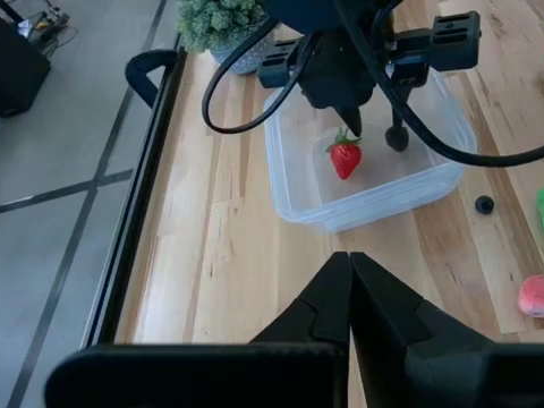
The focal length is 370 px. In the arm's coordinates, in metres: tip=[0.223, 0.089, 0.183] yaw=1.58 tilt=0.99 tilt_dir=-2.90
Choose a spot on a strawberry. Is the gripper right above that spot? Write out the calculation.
Strawberry: at (345, 151)
Going straight down, the gripper lands at: (429, 378)
Offset right in the image: about -0.044 m
Offset up in the image: about 0.202 m
Image right, in the arm's axes = (cos(yaw), sin(yaw)) = (cos(1.58), sin(1.58)) = (-0.009, 1.000)
Image up, in the arm's axes = (-sin(yaw), cos(yaw)) = (-1.000, -0.009)
Move = offset right * image right + offset up * image up = -0.044 * (-0.009, 1.000) + 0.202 * (-1.000, -0.009) = (-0.202, -0.046) m
Target = tip + move = (0.223, 0.089) + (-0.202, -0.046) = (0.021, 0.043) m
Distance to move = sqrt((-0.202)^2 + (-0.046)^2) = 0.207 m
Lined up (within 0.02 m)? 0.207 >= 0.02, so no
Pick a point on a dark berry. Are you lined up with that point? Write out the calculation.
Dark berry: at (485, 203)
Going straight down, the gripper lands at: (429, 378)
Offset right in the image: about 0.068 m
Offset up in the image: about 0.130 m
Image right, in the arm's axes = (cos(yaw), sin(yaw)) = (cos(1.58), sin(1.58)) = (-0.009, 1.000)
Image up, in the arm's axes = (-sin(yaw), cos(yaw)) = (-1.000, -0.009)
Move = offset right * image right + offset up * image up = 0.068 * (-0.009, 1.000) + 0.130 * (-1.000, -0.009) = (-0.131, 0.067) m
Target = tip + move = (0.223, 0.089) + (-0.131, 0.067) = (0.092, 0.156) m
Distance to move = sqrt((-0.131)^2 + 0.067^2) = 0.147 m
Lined up (within 0.02 m)? 0.147 >= 0.02, so no
